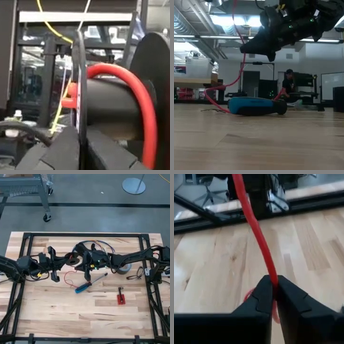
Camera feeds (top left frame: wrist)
Looking at this photo, what's the depth of the spool at pixel (131, 113)? Give it in feet.
0.4 ft
Nearer to camera: the spot at pixel (132, 144), or the spot at pixel (34, 70)?
The spot at pixel (132, 144)
Which is closest to the camera between the spot at pixel (109, 129) and the spot at pixel (91, 38)?
The spot at pixel (109, 129)
Let me know the depth of the spot at pixel (8, 106). Give it in feet.
11.6 ft
In this picture, how far from the camera is the spot at pixel (155, 7)? Give it in feet.
12.6 ft
